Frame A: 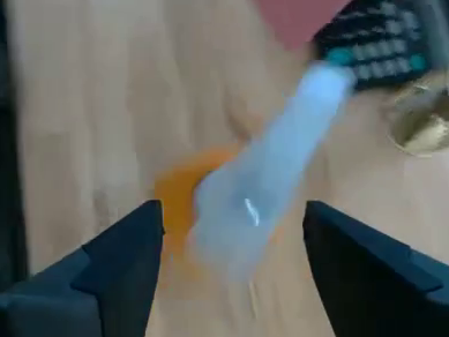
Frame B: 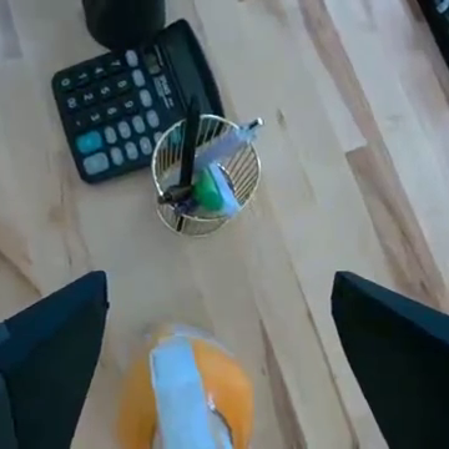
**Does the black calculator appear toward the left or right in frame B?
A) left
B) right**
A) left

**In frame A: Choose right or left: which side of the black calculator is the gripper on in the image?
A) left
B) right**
A) left

